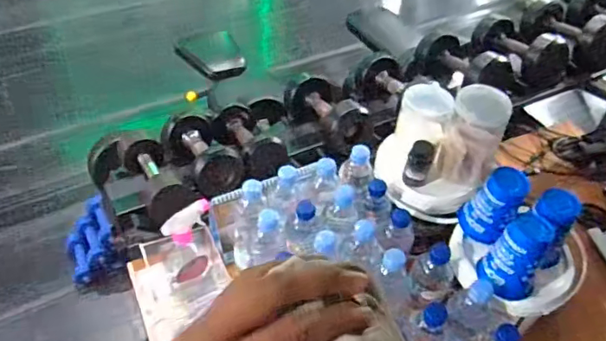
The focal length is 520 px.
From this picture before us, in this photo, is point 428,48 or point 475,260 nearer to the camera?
point 475,260

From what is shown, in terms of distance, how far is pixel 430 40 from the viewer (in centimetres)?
155.2

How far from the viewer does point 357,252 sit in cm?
86.1

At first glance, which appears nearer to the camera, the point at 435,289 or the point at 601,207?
the point at 435,289

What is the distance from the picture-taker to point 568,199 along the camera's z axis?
0.796 meters

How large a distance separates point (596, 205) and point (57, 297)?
2103mm

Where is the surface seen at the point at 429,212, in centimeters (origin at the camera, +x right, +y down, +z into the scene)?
(23.2, 7.7, 94.9)

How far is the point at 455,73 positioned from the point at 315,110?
505 mm

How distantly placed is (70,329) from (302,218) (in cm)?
180.7

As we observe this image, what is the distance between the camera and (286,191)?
90.7 cm

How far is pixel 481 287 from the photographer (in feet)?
2.519

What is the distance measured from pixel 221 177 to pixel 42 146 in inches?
69.59

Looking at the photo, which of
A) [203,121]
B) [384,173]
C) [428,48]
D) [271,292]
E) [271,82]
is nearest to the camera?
[271,292]

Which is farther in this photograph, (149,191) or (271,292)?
(149,191)

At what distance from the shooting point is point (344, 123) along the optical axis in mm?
1222

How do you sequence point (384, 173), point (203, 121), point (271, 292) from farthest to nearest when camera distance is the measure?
point (203, 121) → point (384, 173) → point (271, 292)

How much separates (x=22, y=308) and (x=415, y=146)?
1957 mm

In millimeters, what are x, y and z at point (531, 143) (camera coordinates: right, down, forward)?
(634, -76, 1441)

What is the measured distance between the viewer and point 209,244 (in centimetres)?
107.6

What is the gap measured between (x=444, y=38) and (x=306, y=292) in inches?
56.14

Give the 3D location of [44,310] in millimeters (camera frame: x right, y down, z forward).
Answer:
(-1106, 599, 2222)

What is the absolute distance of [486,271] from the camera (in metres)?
0.802

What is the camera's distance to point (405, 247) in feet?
3.009
